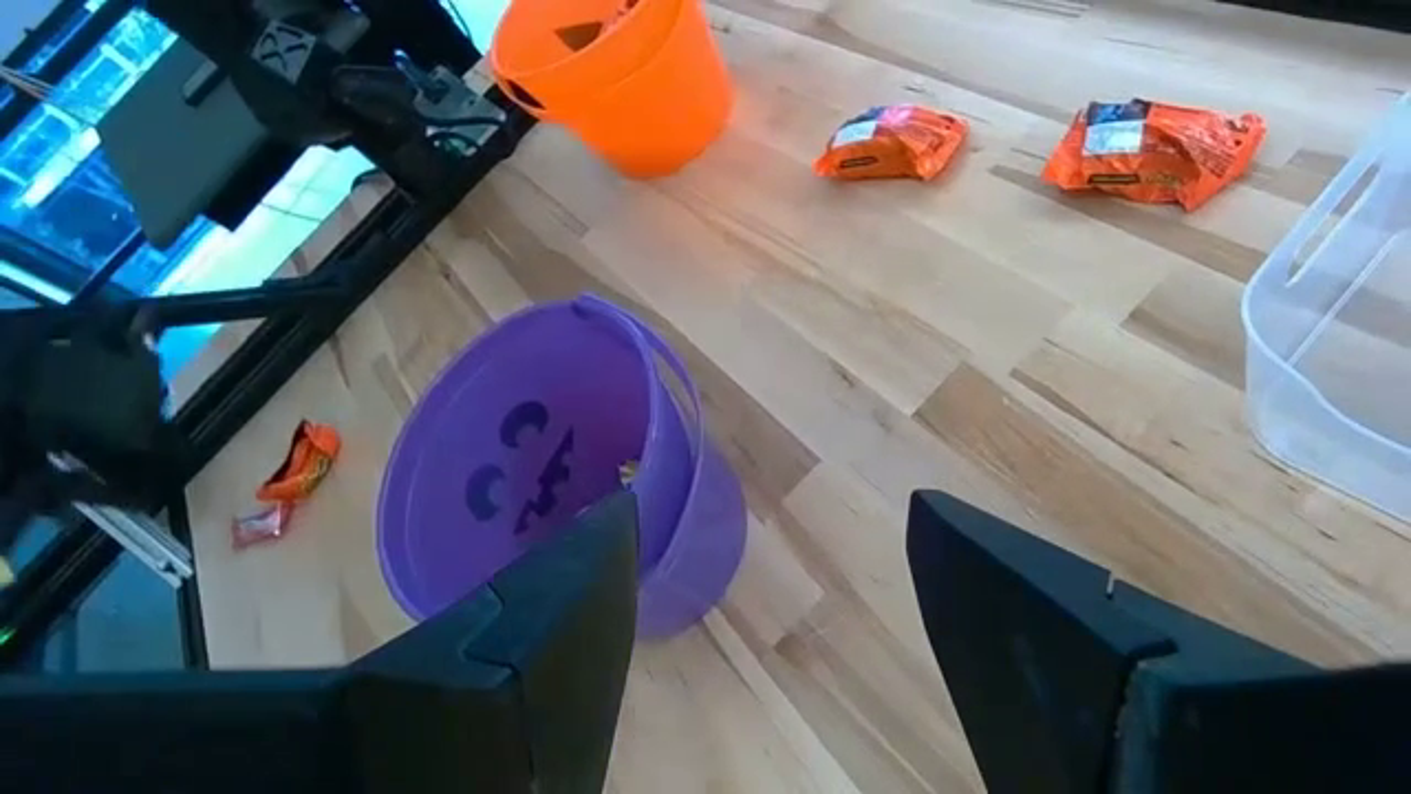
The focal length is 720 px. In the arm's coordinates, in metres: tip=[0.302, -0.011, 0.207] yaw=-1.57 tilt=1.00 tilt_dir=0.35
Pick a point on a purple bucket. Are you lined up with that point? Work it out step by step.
Purple bucket: pixel (541, 486)
Where the gripper would land if it went straight down: (1021, 711)
Offset right in the picture ≈ -0.216 m
Offset up in the picture ≈ 0.123 m
Picture right, in the arm's axes = (cos(yaw), sin(yaw)) = (cos(-1.57), sin(-1.57)) = (0.001, -1.000)
Picture up, in the arm's axes = (-sin(yaw), cos(yaw)) = (1.000, 0.001)
Move = offset right * picture right + offset up * picture up = -0.216 * (0.001, -1.000) + 0.123 * (1.000, 0.001) = (0.123, 0.216) m
Target = tip + move = (0.302, -0.011) + (0.123, 0.216) = (0.425, 0.205) m
Distance to move = sqrt(0.123^2 + 0.216^2) = 0.249 m
Lined up (within 0.02 m)? 0.249 >= 0.02, so no
